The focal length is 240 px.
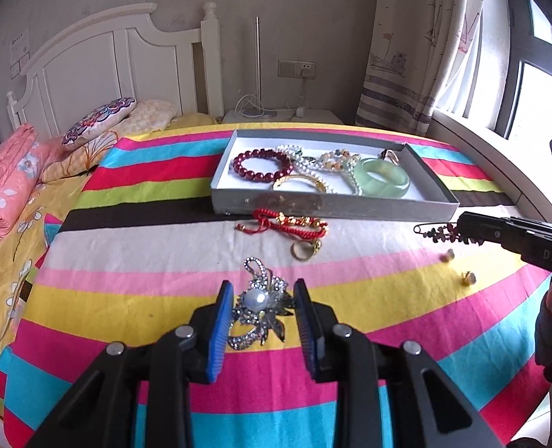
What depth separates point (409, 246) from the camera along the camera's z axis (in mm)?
213

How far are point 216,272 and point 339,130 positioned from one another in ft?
1.28

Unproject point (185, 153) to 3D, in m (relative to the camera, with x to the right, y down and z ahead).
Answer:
(-0.144, -0.114, 0.348)

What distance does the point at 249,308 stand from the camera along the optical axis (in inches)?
4.55

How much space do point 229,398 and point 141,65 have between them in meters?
1.23

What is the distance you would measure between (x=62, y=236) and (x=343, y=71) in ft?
3.96

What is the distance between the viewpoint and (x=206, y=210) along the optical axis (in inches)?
9.57

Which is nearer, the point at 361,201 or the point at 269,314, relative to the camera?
the point at 269,314

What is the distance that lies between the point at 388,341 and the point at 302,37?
1.15m

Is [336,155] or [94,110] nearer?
[336,155]

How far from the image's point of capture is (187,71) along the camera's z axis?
84.9 cm

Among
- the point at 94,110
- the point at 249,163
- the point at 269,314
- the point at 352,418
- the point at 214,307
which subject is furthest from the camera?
the point at 94,110

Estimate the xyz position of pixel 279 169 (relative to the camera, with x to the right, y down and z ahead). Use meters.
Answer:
(0.005, -0.072, 0.303)

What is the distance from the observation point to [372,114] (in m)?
0.78

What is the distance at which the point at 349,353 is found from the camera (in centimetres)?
6.6

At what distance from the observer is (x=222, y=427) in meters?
0.10

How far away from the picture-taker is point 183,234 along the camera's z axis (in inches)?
8.52
